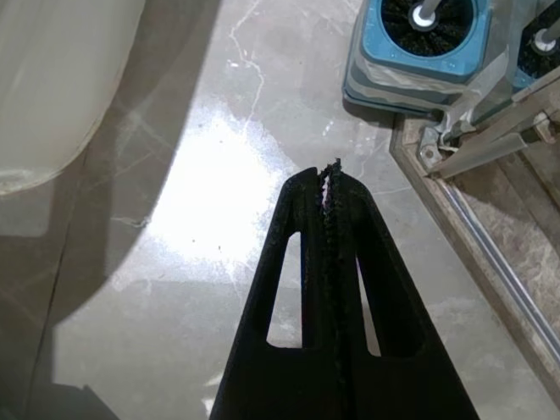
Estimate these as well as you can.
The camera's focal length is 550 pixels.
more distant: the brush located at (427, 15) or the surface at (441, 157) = surface at (441, 157)
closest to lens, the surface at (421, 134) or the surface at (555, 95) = surface at (555, 95)
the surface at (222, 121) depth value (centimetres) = 59
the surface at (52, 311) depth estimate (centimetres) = 58
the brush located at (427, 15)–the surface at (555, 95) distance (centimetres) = 16
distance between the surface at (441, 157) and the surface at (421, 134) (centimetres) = 3
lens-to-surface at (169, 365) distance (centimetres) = 58
